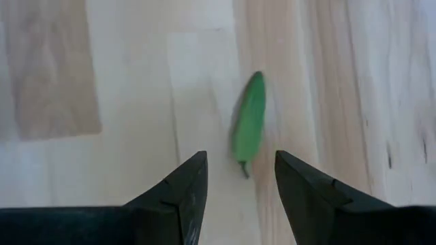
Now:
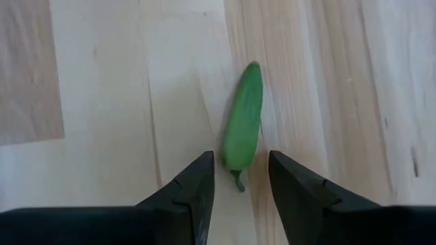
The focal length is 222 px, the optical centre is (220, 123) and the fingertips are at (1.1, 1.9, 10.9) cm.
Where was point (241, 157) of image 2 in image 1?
[247, 151]
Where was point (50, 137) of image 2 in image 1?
[88, 132]
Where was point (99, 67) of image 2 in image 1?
[130, 72]
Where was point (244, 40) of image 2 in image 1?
[250, 52]
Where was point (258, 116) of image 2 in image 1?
[262, 116]
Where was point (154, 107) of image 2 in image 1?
[176, 108]
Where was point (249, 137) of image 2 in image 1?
[254, 134]
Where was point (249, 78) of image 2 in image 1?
[255, 86]
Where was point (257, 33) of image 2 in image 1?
[261, 46]
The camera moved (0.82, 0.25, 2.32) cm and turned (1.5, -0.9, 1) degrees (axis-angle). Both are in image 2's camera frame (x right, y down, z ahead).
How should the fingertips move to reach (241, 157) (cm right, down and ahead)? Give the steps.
Same point in image 1: (247, 151)
Lens distortion: small
Corrected for the turn = (247, 151) rotated by (-1.5, 0.9, -1) degrees = (251, 156)
Parallax in x = 251 - 241 = 10 px
Pixels from centre = 251 - 220 = 31 px
Depth = (focal length × move right - pixels from centre × move ahead) / parallax = (222 × 0.82 - 31 × 2.32) / 10 = (182.04 - 71.92) / 10 = 110.12 / 10 = 11.0 cm
Right of the camera = (x - centre x) × depth / focal length = (241 - 220) × 11.0 / 222 = 1.0 cm
Down from the camera = (y - centre y) × depth / focal length = (157 - 123) × 11.0 / 222 = 1.7 cm
Offset = (right, down, depth) - fingertips = (1.0, 1.7, 11.0) - (1.1, 1.9, 10.9) = (-0.1, -0.2, 0.1) cm
Would closing now pinch that exact spot? yes
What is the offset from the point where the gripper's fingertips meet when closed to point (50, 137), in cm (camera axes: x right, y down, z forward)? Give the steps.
Same point in image 1: (88, 132)
Lens distortion: small
Corrected for the turn = (88, 132) rotated by (-1.5, 0.9, -1) degrees = (93, 140)
Parallax in x = 93 - 50 = 43 px
Pixels from centre = 93 - 220 = -127 px
Depth = (focal length × move right - pixels from centre × move ahead) / parallax = (222 × 0.82 - (-127) × 2.32) / 43 = (182.04 - (-294.64)) / 43 = 476.68 / 43 = 11.1 cm
Right of the camera = (x - centre x) × depth / focal length = (50 - 220) × 11.1 / 222 = -8.5 cm
Down from the camera = (y - centre y) × depth / focal length = (137 - 123) × 11.1 / 222 = 0.7 cm
Offset = (right, down, depth) - fingertips = (-8.5, 0.7, 11.1) - (1.1, 1.9, 10.9) = (-9.6, -1.2, 0.2) cm
Would closing now pinch that exact spot? no
